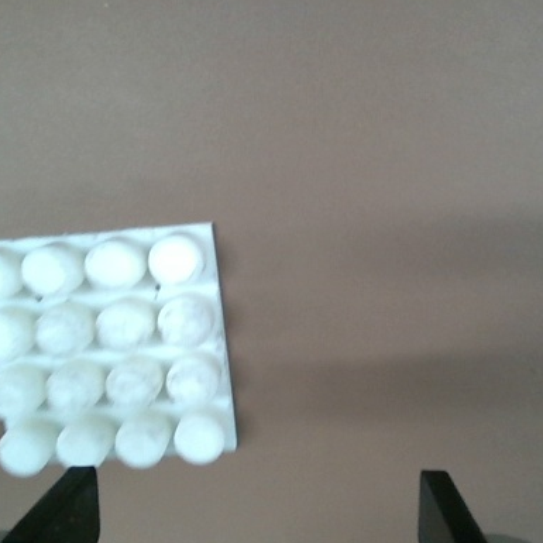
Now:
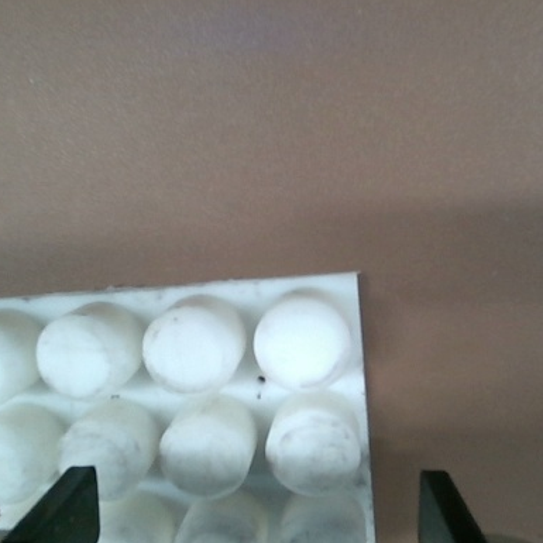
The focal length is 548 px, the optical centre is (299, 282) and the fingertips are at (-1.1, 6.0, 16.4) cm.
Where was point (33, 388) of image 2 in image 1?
[18, 294]
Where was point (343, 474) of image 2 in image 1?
[201, 334]
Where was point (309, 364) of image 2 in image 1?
[179, 271]
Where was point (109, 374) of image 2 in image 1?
[65, 280]
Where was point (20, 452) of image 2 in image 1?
[11, 330]
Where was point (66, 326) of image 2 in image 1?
[39, 253]
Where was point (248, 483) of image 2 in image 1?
[148, 344]
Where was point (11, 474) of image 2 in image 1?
[5, 343]
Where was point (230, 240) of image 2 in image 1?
[137, 204]
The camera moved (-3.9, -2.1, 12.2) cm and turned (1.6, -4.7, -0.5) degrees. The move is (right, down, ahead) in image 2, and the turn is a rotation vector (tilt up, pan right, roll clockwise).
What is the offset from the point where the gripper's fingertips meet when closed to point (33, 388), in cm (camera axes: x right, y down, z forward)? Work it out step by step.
Match in image 1: (18, 294)
Lens distortion: small
With the camera's turn undone = (18, 294) rotated by (-1.6, 4.7, 0.5) degrees = (72, 306)
Parallax in y = 306 - 388 = -82 px
Pixels from centre = 306 - 282 = 24 px
Depth = (focal length * move down - pixels from centre * move ahead) / parallax = (548 * (-2.1) - 24 * 12.2) / (-82) = (-1150.8 - 292.8) / (-82) = -1443.6 / (-82) = 17.6 cm
Right of the camera = (x - centre x) * depth / focal length = (33 - 299) * 17.6 / 548 = -8.5 cm
Down from the camera = (y - centre y) * depth / focal length = (388 - 282) * 17.6 / 548 = 3.4 cm
Offset = (right, down, depth) - fingertips = (-8.5, 3.4, 17.6) - (-1.1, 6.0, 16.4) = (-7.4, -2.6, 1.2) cm
Between the fingers? no
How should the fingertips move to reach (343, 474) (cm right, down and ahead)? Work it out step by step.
Match in image 1: (201, 334)
Lens distortion: small
With the camera's turn undone = (201, 334) rotated by (-1.6, 4.7, 0.5) degrees = (246, 348)
Parallax in y = 348 - 474 = -126 px
Pixels from centre = 348 - 282 = 66 px
Depth = (focal length * move down - pixels from centre * move ahead) / parallax = (548 * (-2.1) - 66 * 12.2) / (-126) = (-1150.8 - 805.2) / (-126) = -1956 / (-126) = 15.5 cm
Right of the camera = (x - centre x) * depth / focal length = (343 - 299) * 15.5 / 548 = 1.2 cm
Down from the camera = (y - centre y) * depth / focal length = (474 - 282) * 15.5 / 548 = 5.4 cm
Offset = (right, down, depth) - fingertips = (1.2, 5.4, 15.5) - (-1.1, 6.0, 16.4) = (2.3, -0.6, -0.9) cm
Between the fingers? maybe
